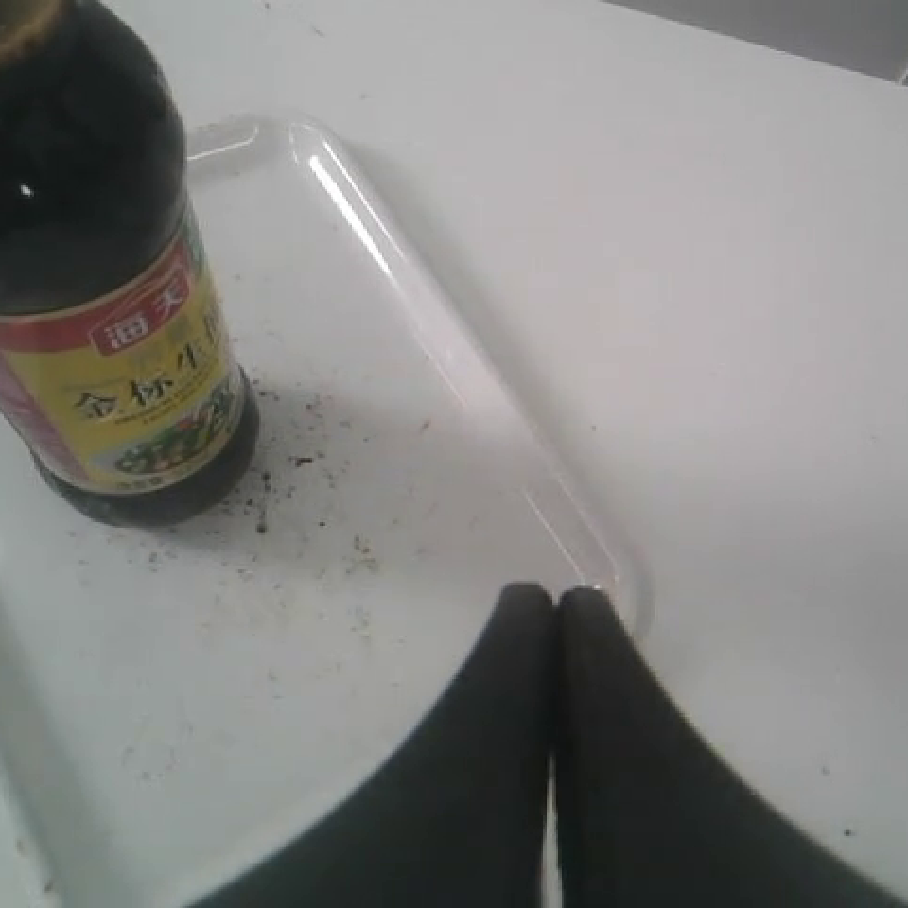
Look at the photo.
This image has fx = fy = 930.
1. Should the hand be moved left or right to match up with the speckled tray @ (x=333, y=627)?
left
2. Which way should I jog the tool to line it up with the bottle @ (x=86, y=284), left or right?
left
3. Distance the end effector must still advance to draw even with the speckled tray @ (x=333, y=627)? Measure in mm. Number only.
157
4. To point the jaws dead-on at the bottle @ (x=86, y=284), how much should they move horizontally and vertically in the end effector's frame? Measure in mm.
left: 92, then up: 30
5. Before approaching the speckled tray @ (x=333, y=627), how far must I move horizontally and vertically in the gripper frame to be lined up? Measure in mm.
left: 69, then down: 97
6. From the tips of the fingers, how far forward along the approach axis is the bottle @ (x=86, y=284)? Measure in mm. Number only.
85
